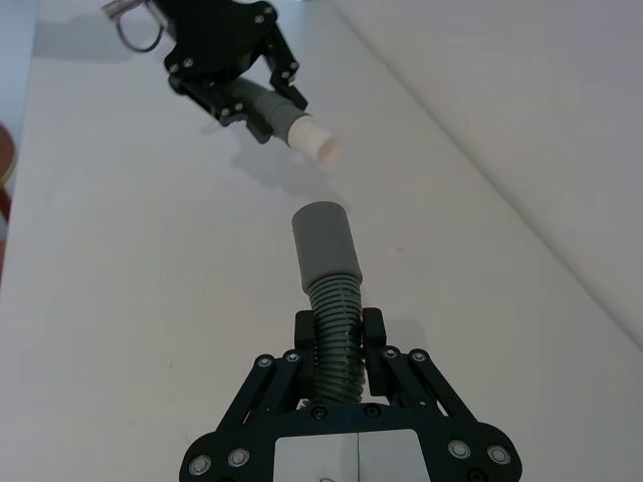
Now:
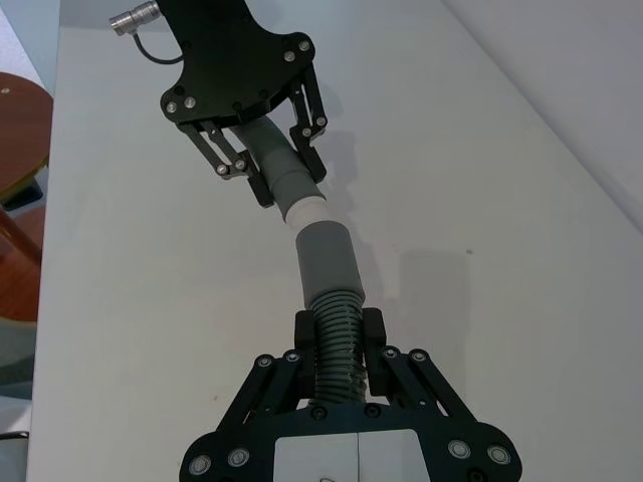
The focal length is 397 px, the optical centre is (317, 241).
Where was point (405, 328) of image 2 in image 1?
hidden
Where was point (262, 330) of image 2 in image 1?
[205, 334]
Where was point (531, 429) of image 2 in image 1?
hidden
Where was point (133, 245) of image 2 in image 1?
[80, 270]
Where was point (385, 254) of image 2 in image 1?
hidden
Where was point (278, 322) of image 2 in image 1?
[220, 326]
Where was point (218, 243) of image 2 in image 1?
[163, 264]
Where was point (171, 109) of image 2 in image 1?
moved
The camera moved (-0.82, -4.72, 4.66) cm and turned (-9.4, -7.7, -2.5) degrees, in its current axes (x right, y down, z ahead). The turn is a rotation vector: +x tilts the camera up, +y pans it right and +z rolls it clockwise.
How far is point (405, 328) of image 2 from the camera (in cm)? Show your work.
Same point in image 1: hidden, so can't triangulate
Estimated depth ≈ 28.2 cm
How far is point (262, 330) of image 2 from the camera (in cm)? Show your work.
Same point in image 1: (205, 334)
Lens distortion: small
Without the rotation = (205, 334) rotated by (9.4, 7.7, 2.5) degrees = (260, 262)
Parallax in y = 262 - 330 = -68 px
Pixels from centre = 262 - 241 = 21 px
Depth = (focal length * move down - pixels from centre * move ahead) / parallax = (397 * (-4.72) - 21 * 4.66) / (-68) = (-1873.84 - 97.86) / (-68) = -1971.7 / (-68) = 29.0 cm
